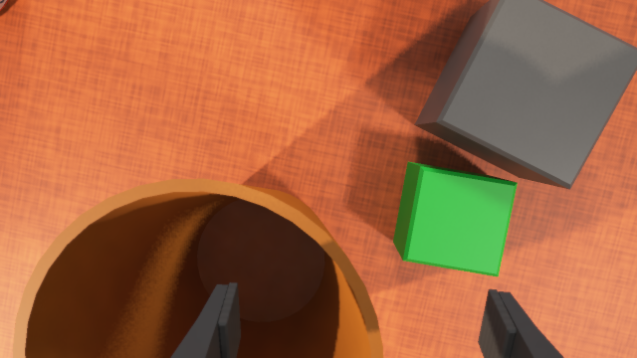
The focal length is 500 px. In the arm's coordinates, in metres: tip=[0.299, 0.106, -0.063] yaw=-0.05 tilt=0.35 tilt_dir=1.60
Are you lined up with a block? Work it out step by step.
Block: pixel (530, 89)
Where the gripper would land: (360, 311)
Gap right in the picture: about 0.056 m
Gap up in the picture: about 0.059 m
Picture right, in the arm's axes = (cos(yaw), sin(yaw)) = (cos(-0.05), sin(-0.05)) = (0.999, -0.050)
Picture up, in the arm's axes = (-sin(yaw), cos(yaw)) = (0.050, 0.999)
Move = gap right * picture right + gap up * picture up = 0.056 * (0.999, -0.050) + 0.059 * (0.050, 0.999) = (0.059, 0.056) m
New position = tip + move = (0.299, 0.106) + (0.059, 0.056) = (0.358, 0.162) m
Distance to move = sqrt(0.059^2 + 0.056^2) = 0.081 m
Lined up (within 0.02 m)? 0.081 >= 0.02, so no
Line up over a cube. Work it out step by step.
Cube: pixel (454, 219)
Where the gripper would land: (360, 311)
Gap right in the picture: about 0.037 m
Gap up in the picture: about 0.013 m
Picture right, in the arm's axes = (cos(yaw), sin(yaw)) = (cos(-0.05), sin(-0.05)) = (0.999, -0.050)
Picture up, in the arm's axes = (-sin(yaw), cos(yaw)) = (0.050, 0.999)
Move = gap right * picture right + gap up * picture up = 0.037 * (0.999, -0.050) + 0.013 * (0.050, 0.999) = (0.038, 0.011) m
New position = tip + move = (0.299, 0.106) + (0.038, 0.011) = (0.337, 0.117) m
Distance to move = sqrt(0.038^2 + 0.011^2) = 0.040 m
Lined up before moving (within 0.02 m)? 0.040 >= 0.02, so no
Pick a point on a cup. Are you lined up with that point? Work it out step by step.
Cup: pixel (173, 266)
Where the gripper would land: (360, 311)
Gap right in the picture: about -0.070 m
Gap up in the picture: about -0.010 m (as if seen from straight overhead; perspective puts the point's pixel above the landing spot)
Picture right, in the arm's axes = (cos(yaw), sin(yaw)) = (cos(-0.05), sin(-0.05)) = (0.999, -0.050)
Picture up, in the arm's axes = (-sin(yaw), cos(yaw)) = (0.050, 0.999)
Move = gap right * picture right + gap up * picture up = -0.070 * (0.999, -0.050) + (-0.010) * (0.050, 0.999) = (-0.070, -0.006) m
New position = tip + move = (0.299, 0.106) + (-0.070, -0.006) = (0.229, 0.100) m
Distance to move = sqrt((-0.070)^2 + (-0.006)^2) = 0.070 m
Lined up (within 0.02 m)? 0.070 >= 0.02, so no
